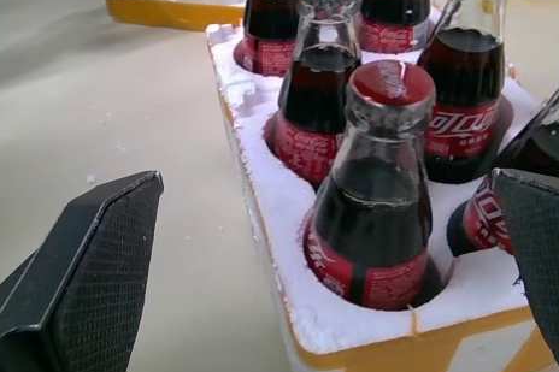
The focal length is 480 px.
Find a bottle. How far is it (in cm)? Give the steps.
Position in the image: (462, 57)
Edge pixels: (418, 60), (503, 68)
Span in the image = sqrt((503 - 418)**2 + (68 - 60)**2) = 85 px
Actual span ~ 4.1 cm
Distance from the camera = focal length * actual span / span in the image = 480 * 4.1 / 85 = 23.2 cm
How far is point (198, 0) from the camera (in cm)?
51.0
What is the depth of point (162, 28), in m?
0.562
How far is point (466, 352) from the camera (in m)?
0.197
